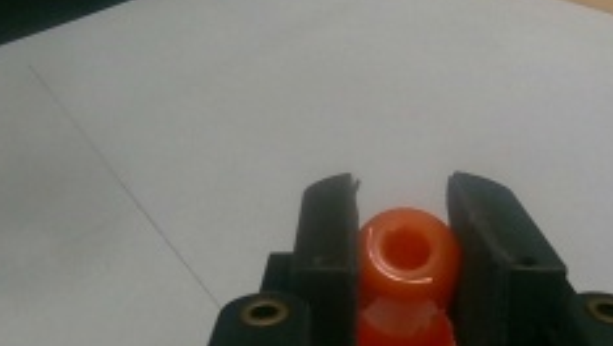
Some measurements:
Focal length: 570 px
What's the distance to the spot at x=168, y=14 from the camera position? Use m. 0.433 meters
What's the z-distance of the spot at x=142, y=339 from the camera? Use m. 0.210 meters
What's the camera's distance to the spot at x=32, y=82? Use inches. 15.0 inches
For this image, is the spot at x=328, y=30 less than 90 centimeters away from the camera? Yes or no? yes
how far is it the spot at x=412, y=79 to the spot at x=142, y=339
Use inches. 7.7 inches
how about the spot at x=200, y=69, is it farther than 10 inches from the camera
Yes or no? yes
